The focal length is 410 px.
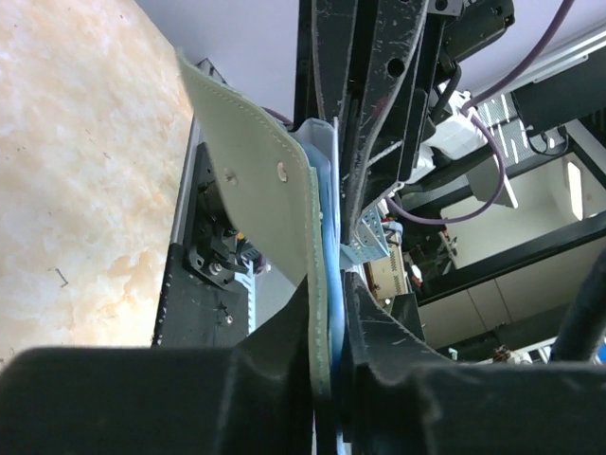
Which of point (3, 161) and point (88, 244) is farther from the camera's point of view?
point (88, 244)

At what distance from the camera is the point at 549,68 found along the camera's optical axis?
2.366 ft

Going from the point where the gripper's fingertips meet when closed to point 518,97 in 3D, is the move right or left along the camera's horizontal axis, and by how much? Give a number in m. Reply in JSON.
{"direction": "right", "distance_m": 0.442}

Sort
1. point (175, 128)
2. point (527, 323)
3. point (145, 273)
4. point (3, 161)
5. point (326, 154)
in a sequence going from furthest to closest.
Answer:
point (527, 323), point (175, 128), point (145, 273), point (3, 161), point (326, 154)

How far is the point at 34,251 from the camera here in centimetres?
27.4

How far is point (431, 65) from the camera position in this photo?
0.21 meters

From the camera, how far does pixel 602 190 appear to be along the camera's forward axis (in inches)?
154.71

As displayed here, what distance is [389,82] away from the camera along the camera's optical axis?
175 mm

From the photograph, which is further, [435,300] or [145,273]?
[435,300]

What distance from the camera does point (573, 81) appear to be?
2.600 feet

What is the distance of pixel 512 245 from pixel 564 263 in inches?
20.25

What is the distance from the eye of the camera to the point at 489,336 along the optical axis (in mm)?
4071

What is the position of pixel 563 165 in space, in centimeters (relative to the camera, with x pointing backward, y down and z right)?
(-418.9, -67.1, 281.7)

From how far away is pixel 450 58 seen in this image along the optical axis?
0.27 metres

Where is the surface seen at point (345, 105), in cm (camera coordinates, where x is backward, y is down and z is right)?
(-17.6, -5.3, 1.8)

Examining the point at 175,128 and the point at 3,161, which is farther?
the point at 175,128

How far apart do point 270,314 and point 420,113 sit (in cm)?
15.1

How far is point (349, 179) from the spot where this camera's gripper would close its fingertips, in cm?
4.3

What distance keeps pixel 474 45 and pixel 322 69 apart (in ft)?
0.49

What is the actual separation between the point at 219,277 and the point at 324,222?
1.124 ft

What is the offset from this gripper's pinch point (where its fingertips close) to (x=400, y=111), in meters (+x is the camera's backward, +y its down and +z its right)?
(-0.054, -0.078, 0.038)

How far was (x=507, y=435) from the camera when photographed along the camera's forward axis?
3.4cm

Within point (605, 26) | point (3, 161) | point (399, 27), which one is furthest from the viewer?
point (605, 26)

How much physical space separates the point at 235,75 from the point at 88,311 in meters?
0.52

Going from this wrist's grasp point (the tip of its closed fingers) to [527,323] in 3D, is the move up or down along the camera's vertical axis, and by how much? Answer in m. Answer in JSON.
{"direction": "down", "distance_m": 0.951}

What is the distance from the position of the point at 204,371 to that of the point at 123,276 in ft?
1.05

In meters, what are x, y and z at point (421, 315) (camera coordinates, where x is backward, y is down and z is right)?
(-4.208, 0.918, 1.250)
